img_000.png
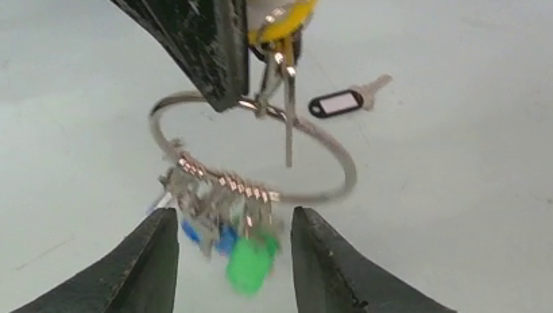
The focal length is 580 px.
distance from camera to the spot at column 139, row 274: 4 inches.
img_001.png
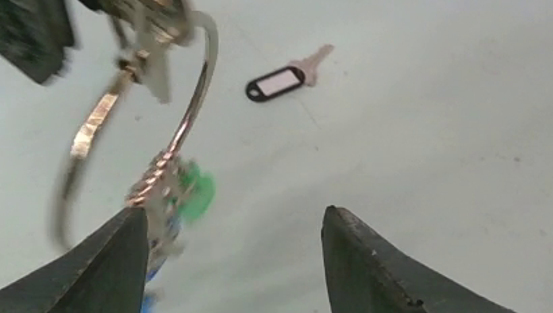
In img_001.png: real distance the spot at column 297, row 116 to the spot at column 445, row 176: 4 inches.
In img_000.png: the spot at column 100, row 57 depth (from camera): 19 inches.
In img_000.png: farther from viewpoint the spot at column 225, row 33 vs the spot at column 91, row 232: The spot at column 91, row 232.
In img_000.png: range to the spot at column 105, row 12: 20 inches.
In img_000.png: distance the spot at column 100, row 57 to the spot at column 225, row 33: 14 inches.
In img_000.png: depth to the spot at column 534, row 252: 17 inches.
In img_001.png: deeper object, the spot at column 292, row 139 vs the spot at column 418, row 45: The spot at column 418, row 45.
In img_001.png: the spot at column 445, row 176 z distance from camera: 16 inches.
